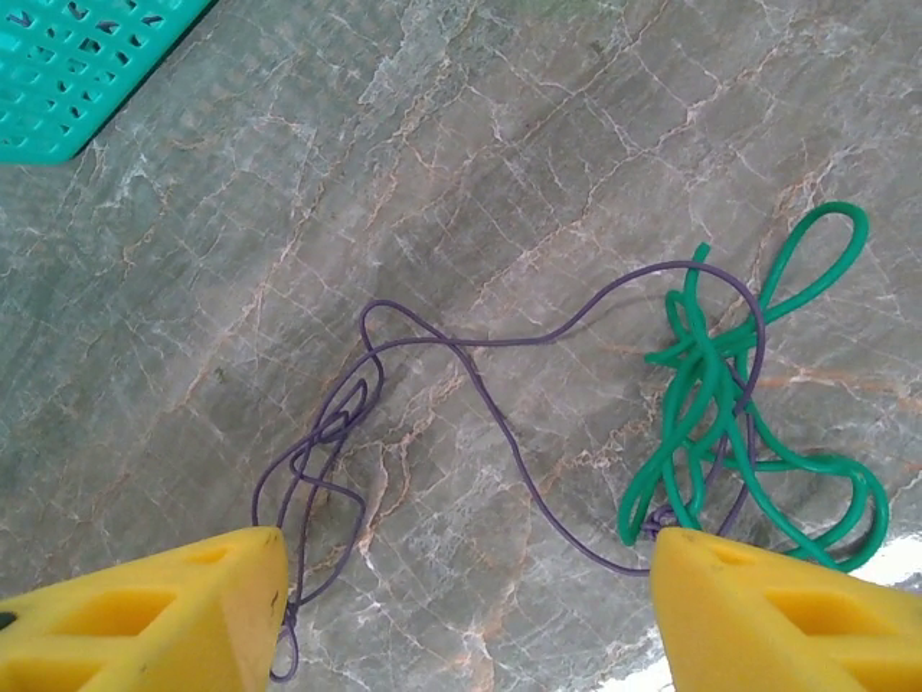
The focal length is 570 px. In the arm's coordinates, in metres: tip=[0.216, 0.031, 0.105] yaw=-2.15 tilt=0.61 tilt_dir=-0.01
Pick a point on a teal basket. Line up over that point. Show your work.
Teal basket: at (75, 58)
Spot straight below the gripper: (572, 463)
Gap right in the image: about -0.178 m
Gap up in the image: about 0.149 m
Image right, in the arm's axes = (cos(yaw), sin(yaw)) = (cos(-2.15), sin(-2.15)) = (-0.547, -0.837)
Image up, in the arm's axes = (-sin(yaw), cos(yaw)) = (0.837, -0.547)
Move = gap right * image right + gap up * image up = -0.178 * (-0.547, -0.837) + 0.149 * (0.837, -0.547) = (0.222, 0.067) m
Goal = tip + move = (0.216, 0.031) + (0.222, 0.067) = (0.438, 0.098) m
Length of the move = sqrt(0.222^2 + 0.067^2) = 0.232 m
Lined up before the move (within 0.02 m)? 0.232 >= 0.02, so no
